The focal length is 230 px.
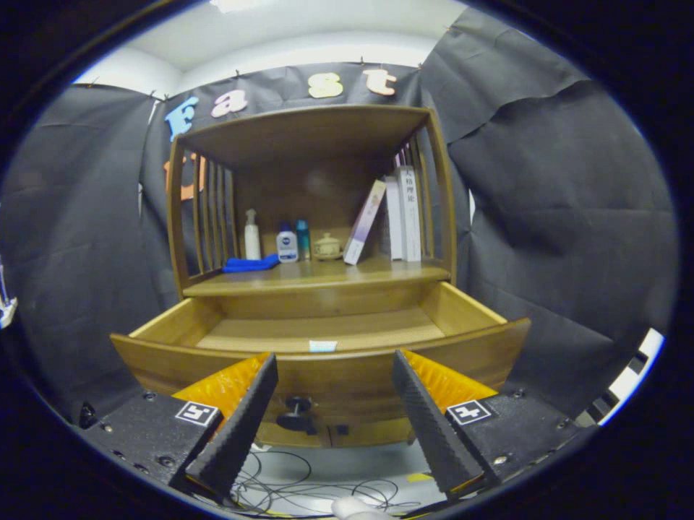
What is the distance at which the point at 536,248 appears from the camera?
2.044 feet

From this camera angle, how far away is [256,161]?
2.023 ft

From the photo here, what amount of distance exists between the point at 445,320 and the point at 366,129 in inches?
19.86

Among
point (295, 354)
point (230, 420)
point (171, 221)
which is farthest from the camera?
point (171, 221)

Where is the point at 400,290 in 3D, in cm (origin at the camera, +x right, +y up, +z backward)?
(12.2, -7.9, -51.4)

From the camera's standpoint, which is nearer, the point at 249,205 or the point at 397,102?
the point at 249,205

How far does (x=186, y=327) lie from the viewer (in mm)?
348

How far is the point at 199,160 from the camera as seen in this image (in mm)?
451

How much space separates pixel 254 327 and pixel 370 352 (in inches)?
14.24

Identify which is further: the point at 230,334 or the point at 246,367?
the point at 230,334

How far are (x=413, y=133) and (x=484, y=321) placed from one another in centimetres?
50.5

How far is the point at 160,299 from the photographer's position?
0.937 meters

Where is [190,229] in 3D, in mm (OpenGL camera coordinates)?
(-789, 183, -975)

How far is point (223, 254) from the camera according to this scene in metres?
0.609

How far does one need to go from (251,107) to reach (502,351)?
61.32 inches

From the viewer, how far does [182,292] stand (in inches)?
15.11

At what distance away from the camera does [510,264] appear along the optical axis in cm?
75.8

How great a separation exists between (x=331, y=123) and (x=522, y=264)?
0.829 meters

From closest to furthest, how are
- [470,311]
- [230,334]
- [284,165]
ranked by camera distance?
1. [470,311]
2. [230,334]
3. [284,165]

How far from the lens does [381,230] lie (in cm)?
68.0

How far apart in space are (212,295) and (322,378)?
0.307 m

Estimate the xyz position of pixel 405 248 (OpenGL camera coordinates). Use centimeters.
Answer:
(14.5, 3.2, -56.6)

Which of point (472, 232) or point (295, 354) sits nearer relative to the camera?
point (295, 354)
